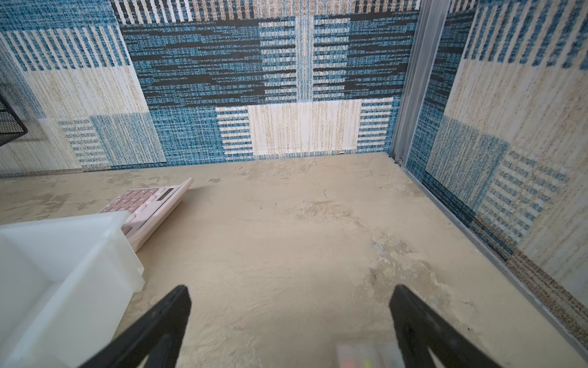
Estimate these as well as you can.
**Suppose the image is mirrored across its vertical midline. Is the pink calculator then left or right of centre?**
right

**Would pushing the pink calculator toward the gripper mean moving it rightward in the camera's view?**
yes

